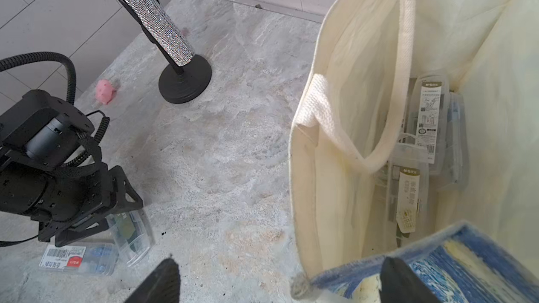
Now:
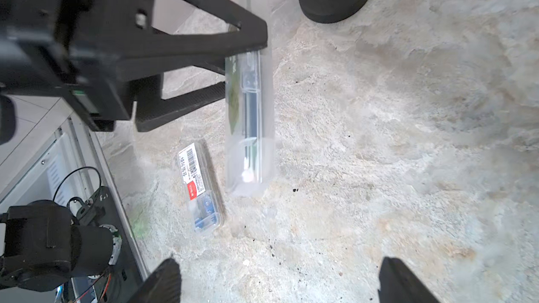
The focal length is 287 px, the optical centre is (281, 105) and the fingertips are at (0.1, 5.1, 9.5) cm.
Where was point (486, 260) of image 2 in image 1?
[290, 234]
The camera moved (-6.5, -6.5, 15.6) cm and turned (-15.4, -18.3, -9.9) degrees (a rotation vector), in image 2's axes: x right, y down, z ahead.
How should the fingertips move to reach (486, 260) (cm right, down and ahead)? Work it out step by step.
Match in image 1: (290, 234)
Lens distortion: small
Without the rotation = (290, 234) rotated by (15.4, 18.3, 9.9) degrees = (366, 161)
Shift in x = 366 − 486 = -120 px
Pixels from centre = 366 − 281 = 85 px
Depth = (focal length × move right − pixels from centre × move ahead) ÷ shift = (287 × (-6.5) − 85 × 15.6) ÷ (-120) = (-1865.5 − 1326) ÷ (-120) = -3191.5 ÷ (-120) = 26.6 cm
Right of the camera ≈ 19.1 cm
Down from the camera ≈ 13.3 cm
Offset = (right, down, depth) − fingertips = (19.1, 13.3, 26.6) − (0.1, 5.1, 9.5) = (19.0, 8.2, 17.1) cm
Would the fingertips close on that exact spot? no
